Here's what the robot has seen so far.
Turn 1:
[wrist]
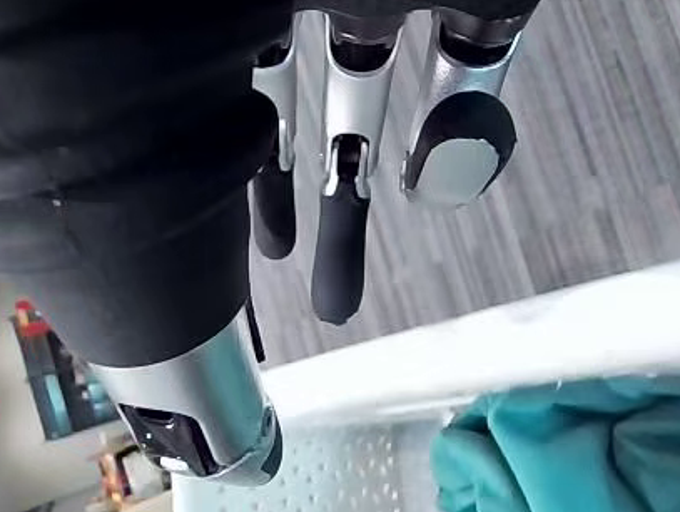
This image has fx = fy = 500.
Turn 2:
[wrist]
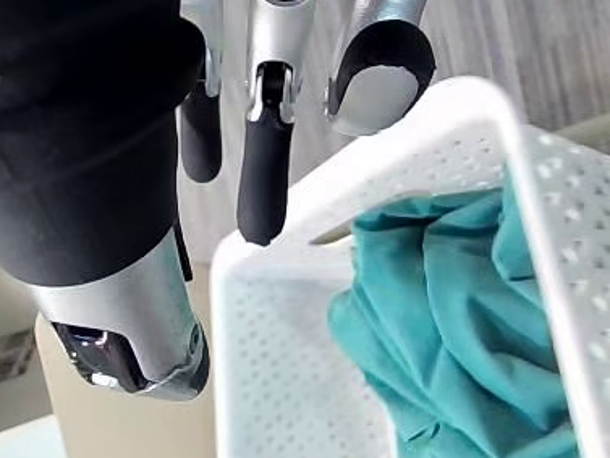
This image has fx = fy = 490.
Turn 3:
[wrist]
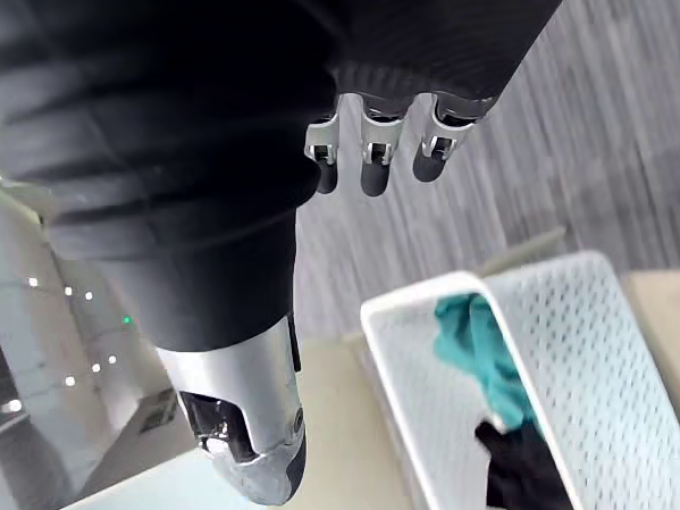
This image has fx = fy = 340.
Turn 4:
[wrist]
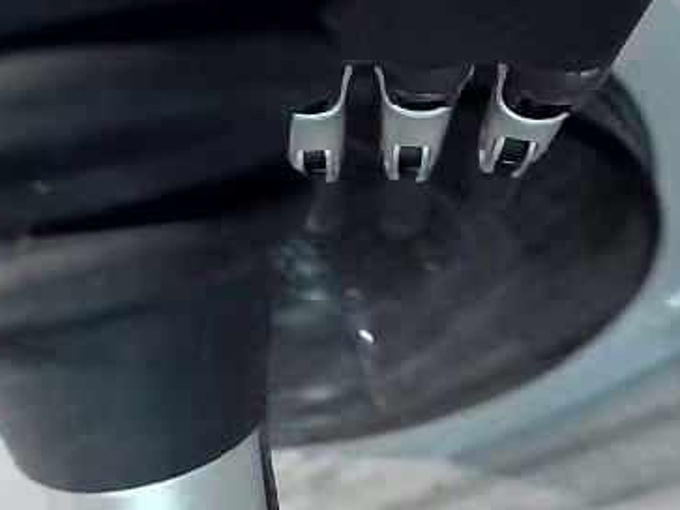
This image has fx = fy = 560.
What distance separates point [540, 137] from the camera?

0.123 m

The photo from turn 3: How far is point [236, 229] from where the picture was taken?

0.050 m

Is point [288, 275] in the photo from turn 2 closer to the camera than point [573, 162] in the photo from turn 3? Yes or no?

yes

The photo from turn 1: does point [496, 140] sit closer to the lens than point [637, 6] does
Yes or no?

yes

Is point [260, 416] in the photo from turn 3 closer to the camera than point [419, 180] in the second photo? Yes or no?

yes

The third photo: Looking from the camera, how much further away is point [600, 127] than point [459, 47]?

0.511 m

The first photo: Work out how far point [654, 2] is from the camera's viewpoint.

0.596 m

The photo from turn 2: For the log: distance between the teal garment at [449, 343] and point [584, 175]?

0.091 m

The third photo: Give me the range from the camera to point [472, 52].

0.067 m

